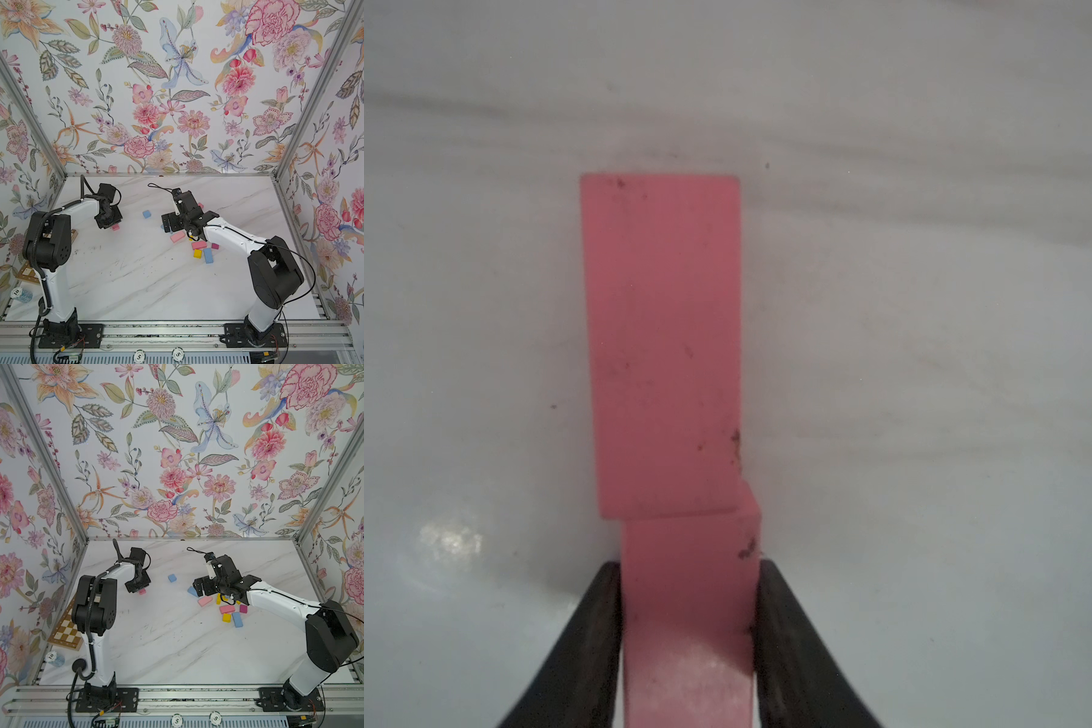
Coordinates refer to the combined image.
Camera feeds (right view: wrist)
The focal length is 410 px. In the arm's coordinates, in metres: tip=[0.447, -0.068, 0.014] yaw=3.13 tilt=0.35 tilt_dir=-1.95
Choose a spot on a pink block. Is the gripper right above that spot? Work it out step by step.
Pink block: at (688, 567)
Going straight down, the gripper lands at: (689, 586)
Offset right in the image: about -0.002 m
Offset up in the image: about 0.014 m
Image right, in the arm's axes = (cos(yaw), sin(yaw)) = (cos(3.13), sin(3.13)) = (-1.000, 0.012)
Image up, in the arm's axes = (-sin(yaw), cos(yaw)) = (-0.012, -1.000)
Move = offset right * image right + offset up * image up = -0.002 * (-1.000, 0.012) + 0.014 * (-0.012, -1.000) = (0.002, -0.014) m
Goal = tip + move = (0.447, -0.068) + (0.002, -0.014) = (0.449, -0.082) m
Distance to move = sqrt(0.002^2 + (-0.014)^2) = 0.014 m
Lined up (within 0.02 m)? 0.014 < 0.02, so yes
